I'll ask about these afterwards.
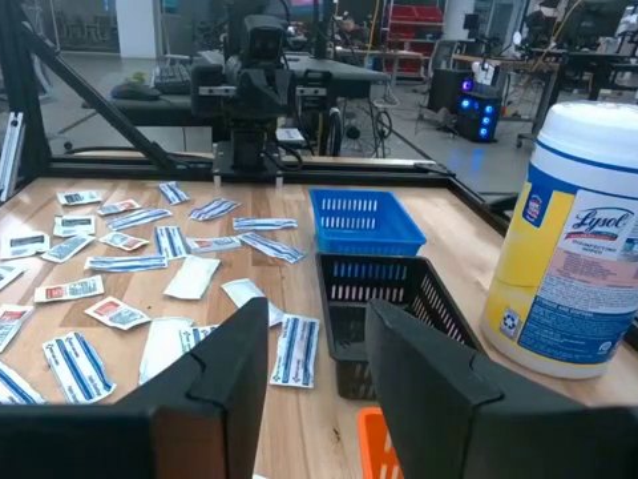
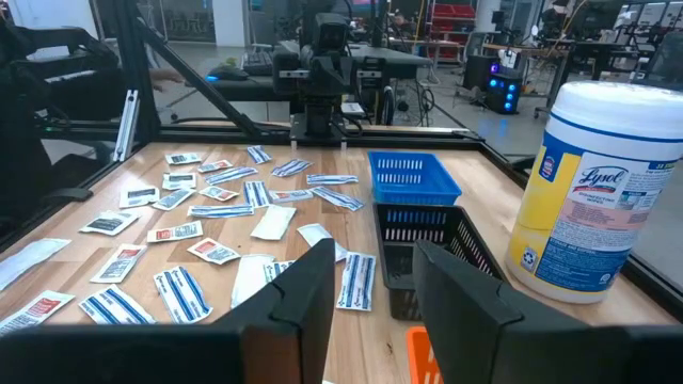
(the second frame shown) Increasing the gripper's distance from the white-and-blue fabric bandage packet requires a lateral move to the right.
